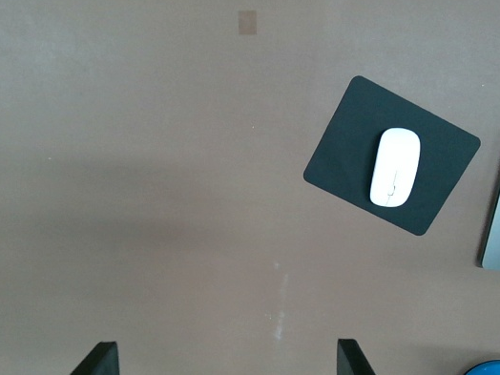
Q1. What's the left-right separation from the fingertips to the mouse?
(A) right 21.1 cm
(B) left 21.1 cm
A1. (A)

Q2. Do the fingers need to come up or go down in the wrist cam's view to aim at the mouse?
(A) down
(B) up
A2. (B)

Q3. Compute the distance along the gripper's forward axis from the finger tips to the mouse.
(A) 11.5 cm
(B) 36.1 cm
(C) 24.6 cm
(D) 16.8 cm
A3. (B)

